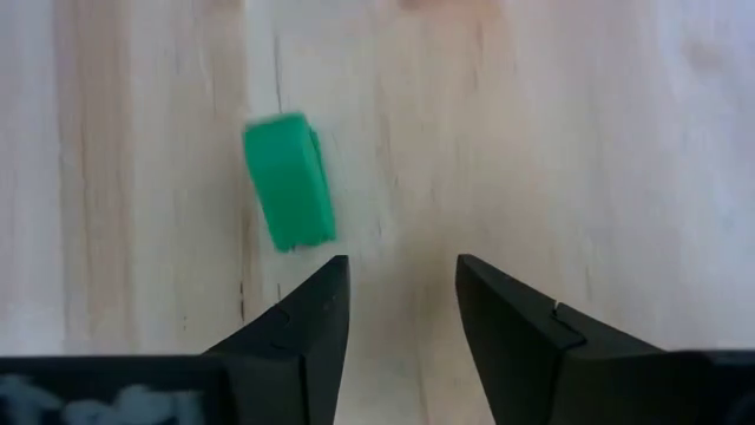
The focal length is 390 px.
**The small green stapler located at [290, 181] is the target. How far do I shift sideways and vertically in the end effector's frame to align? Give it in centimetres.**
3.4 centimeters left, then 2.6 centimeters up.

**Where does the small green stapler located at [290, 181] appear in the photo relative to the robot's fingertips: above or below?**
Above.

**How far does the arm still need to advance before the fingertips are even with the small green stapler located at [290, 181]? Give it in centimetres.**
About 0.9 centimeters.

